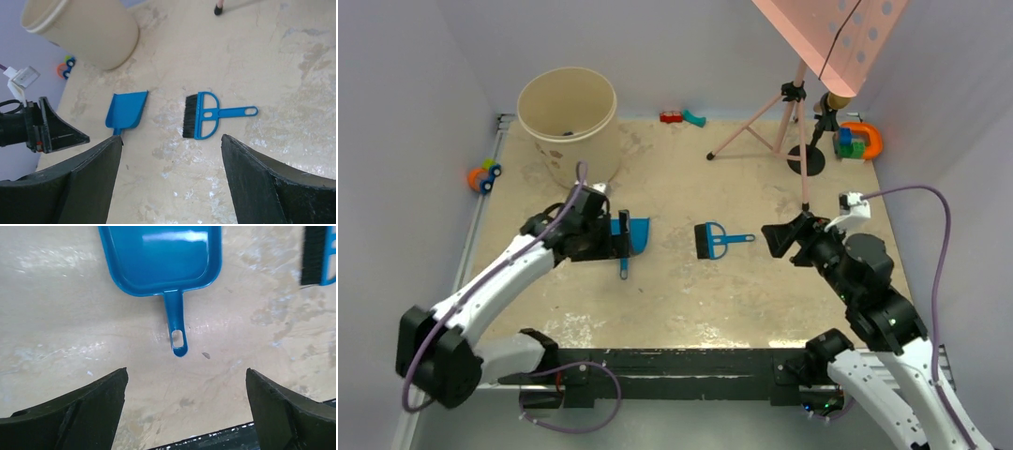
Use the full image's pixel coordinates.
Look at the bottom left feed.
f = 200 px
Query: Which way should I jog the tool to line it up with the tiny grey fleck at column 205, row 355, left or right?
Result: Right
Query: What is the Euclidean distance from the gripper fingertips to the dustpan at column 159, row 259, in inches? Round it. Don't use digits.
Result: Five inches
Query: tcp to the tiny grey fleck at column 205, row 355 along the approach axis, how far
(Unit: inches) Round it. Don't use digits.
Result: Three inches
